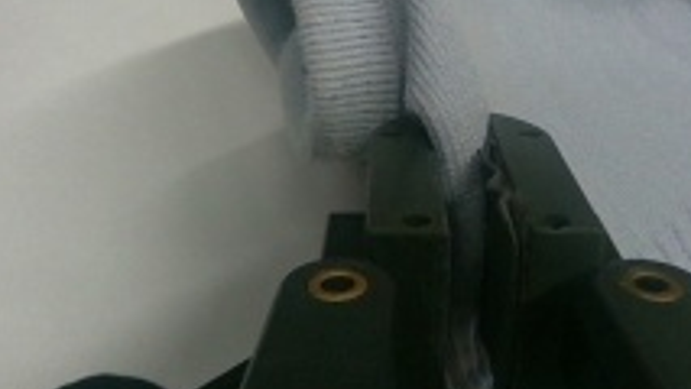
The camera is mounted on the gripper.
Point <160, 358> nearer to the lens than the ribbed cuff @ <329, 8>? No
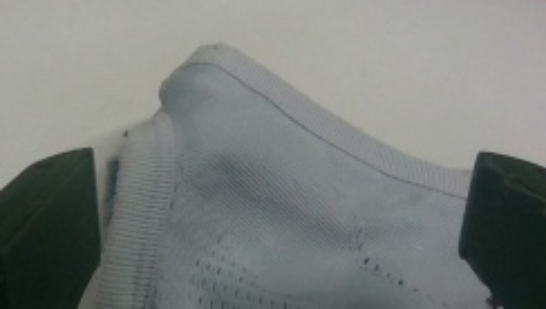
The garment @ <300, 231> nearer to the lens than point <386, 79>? Yes
